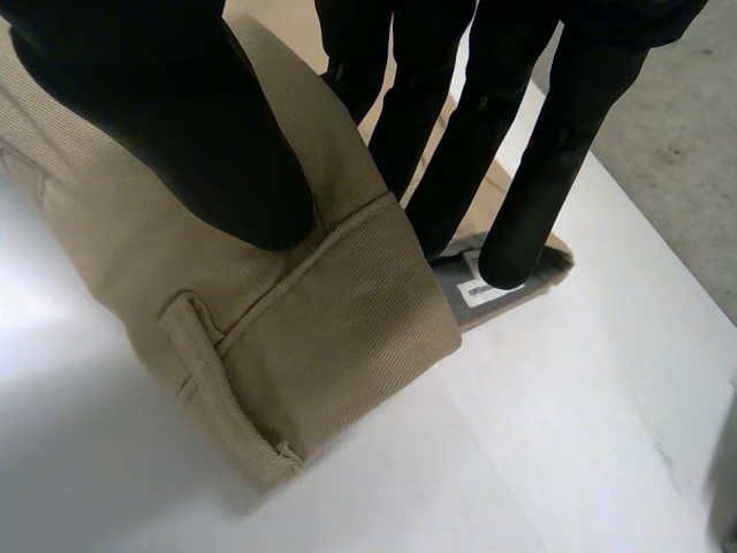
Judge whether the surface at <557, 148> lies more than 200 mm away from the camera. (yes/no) No.
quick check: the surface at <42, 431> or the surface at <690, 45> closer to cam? surface at <42, 431>
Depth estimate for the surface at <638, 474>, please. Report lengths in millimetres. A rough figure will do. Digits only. 296
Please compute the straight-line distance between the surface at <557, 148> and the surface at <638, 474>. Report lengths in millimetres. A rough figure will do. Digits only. 278
